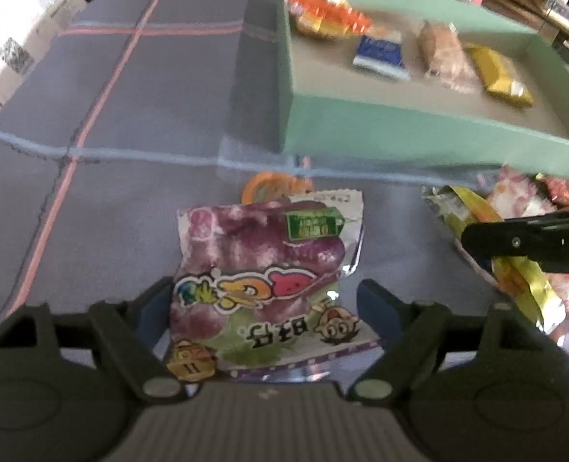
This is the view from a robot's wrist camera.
(1) What's the as-the-crow-flies distance from point column 142, row 248 to point column 345, row 105 in centimeters? Return JSON.
Solution: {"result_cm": 14.6}
(2) What depth would a depth sensor at the camera report for point column 448, row 423 in centimeters? Return JSON.
Solution: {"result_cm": 5.2}
(3) Which one's nearer, point column 466, row 77 or point column 142, row 248? Return JSON.
Solution: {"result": "point column 142, row 248"}
(4) how far apart point column 469, row 58 and point column 165, row 9
In centimeters, please. Return JSON.
Solution: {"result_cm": 36.4}
(5) Camera distance of point column 311, row 237 in centimeters? Return JSON.
Solution: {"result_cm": 14.7}
(6) How far is point column 165, row 9 from me, looking through this camera in centimeters? Return JSON.
Solution: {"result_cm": 32.4}
